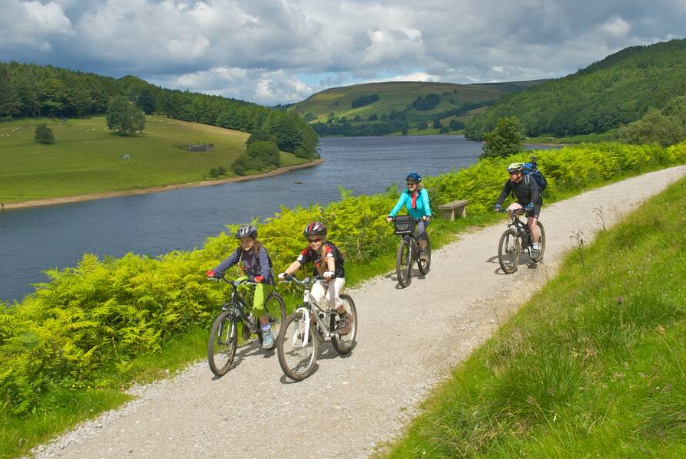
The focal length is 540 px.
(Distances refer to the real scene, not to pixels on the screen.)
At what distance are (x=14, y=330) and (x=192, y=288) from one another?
2.70 m

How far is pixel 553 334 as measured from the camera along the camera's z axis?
5.55 m

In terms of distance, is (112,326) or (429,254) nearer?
(112,326)

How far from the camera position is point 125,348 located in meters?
8.17

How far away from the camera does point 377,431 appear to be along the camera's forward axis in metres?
5.61

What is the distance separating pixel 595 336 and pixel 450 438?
6.43ft

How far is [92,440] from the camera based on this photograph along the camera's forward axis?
6104 millimetres

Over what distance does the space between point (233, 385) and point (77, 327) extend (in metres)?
2.39

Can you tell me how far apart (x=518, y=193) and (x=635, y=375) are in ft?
24.4

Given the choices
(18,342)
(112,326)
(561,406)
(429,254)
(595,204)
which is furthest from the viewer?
(595,204)

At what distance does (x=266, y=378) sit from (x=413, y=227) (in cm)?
506

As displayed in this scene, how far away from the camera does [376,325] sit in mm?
8944

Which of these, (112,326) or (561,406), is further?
(112,326)

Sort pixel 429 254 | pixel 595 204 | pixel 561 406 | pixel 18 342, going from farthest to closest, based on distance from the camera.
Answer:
pixel 595 204, pixel 429 254, pixel 18 342, pixel 561 406

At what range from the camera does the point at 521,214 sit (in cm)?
1130

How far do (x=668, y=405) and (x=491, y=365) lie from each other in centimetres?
222

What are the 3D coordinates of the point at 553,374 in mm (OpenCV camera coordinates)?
(1755, 1203, 4481)

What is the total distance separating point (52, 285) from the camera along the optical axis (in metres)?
8.25

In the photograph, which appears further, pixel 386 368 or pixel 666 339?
pixel 386 368

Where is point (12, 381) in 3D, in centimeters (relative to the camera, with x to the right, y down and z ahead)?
(-398, 184, 668)

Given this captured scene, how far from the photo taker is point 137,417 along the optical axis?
652 cm

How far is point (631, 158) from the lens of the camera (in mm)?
28085

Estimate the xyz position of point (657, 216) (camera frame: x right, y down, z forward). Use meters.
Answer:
(5.91, -0.24, 10.09)
